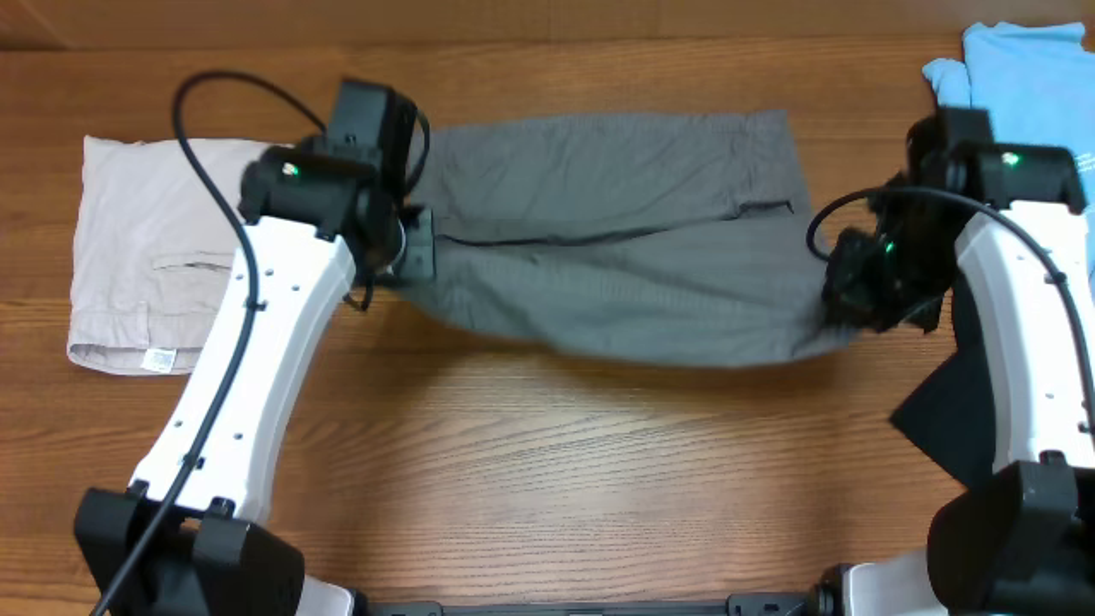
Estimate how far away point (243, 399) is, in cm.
42.9
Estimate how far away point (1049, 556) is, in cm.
42.2
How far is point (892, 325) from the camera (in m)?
0.692
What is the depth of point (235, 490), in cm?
40.7
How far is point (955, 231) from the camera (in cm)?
53.6
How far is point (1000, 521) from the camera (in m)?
0.428
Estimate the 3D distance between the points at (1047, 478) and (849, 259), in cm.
30.4
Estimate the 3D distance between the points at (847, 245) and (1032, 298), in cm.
22.7
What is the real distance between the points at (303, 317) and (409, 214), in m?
0.230
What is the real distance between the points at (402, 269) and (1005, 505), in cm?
46.8
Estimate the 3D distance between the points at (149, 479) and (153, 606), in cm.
8.0
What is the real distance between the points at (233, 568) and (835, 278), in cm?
51.9
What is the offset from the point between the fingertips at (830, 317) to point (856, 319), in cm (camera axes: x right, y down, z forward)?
-0.5, 0.1, -7.8
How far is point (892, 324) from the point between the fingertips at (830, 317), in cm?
8.6
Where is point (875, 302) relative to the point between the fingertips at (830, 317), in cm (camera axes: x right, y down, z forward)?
0.1, -1.4, -10.2
